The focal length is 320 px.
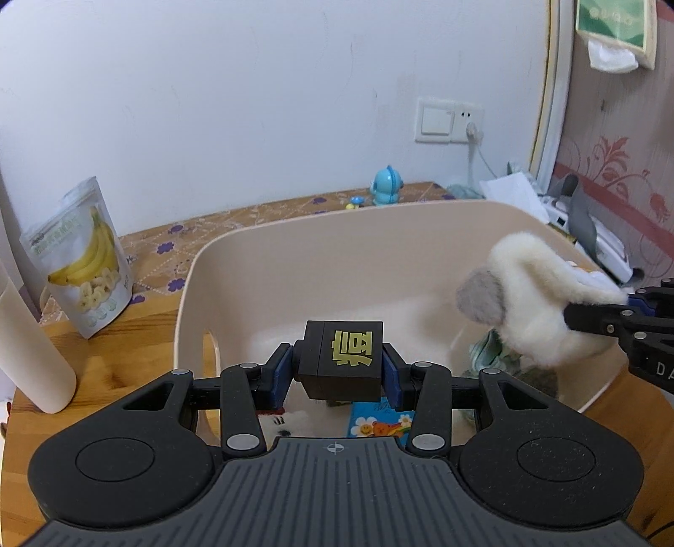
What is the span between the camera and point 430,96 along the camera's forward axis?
0.507 metres

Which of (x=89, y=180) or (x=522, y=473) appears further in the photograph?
(x=89, y=180)

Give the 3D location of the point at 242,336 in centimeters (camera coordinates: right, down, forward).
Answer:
(-8.4, 5.4, 27.1)

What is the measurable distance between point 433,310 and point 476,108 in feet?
1.615

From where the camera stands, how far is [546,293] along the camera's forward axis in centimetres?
15.2

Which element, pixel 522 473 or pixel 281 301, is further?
pixel 281 301

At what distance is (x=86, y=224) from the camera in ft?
0.869

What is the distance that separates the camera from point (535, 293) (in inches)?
6.08

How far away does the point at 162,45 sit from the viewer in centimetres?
31.1

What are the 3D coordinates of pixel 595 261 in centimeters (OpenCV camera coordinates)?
(46.2, -2.6, 41.7)

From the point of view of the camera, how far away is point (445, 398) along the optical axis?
0.260ft

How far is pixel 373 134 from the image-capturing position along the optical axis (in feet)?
1.723

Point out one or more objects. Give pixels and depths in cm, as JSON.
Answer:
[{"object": "banana chip bag", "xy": [84, 261], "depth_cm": 26.5}, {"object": "worktop", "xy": [105, 358], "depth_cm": 26.4}, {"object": "beige bin", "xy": [337, 236], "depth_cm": 25.6}, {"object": "black cube", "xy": [343, 358], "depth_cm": 13.2}, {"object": "picture card", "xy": [379, 421], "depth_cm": 20.4}]

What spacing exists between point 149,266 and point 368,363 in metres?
0.384

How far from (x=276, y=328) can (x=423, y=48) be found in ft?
1.738

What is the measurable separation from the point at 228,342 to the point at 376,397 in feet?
0.483

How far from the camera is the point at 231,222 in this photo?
1.567 feet

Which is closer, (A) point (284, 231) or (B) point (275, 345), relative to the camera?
(A) point (284, 231)
